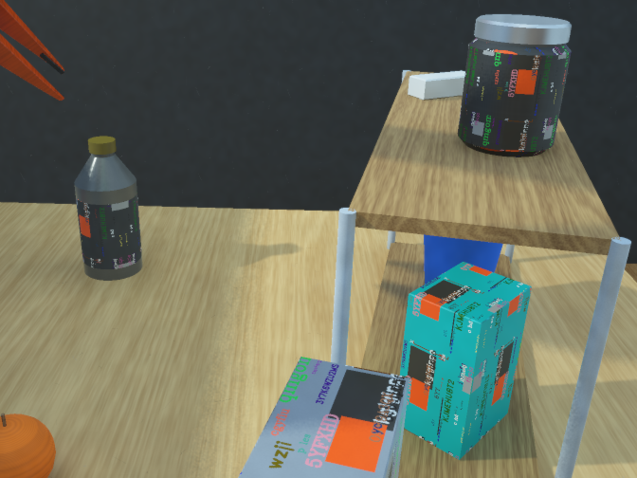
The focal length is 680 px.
The nearer to the camera, of the block located at (436, 85) and the surface at (516, 470), is the surface at (516, 470).
The distance between the lens and the jar located at (514, 84) is 0.489 m.
From where the picture was taken, the surface at (364, 440) is about 0.316 m away.
The camera sees the box located at (462, 355) at a depth of 0.507 m.
In camera coordinates, the bottle located at (108, 214) has a depth of 0.771 m.
The distance of the jar located at (514, 84) from the bottle located at (108, 214) is about 0.479 m.
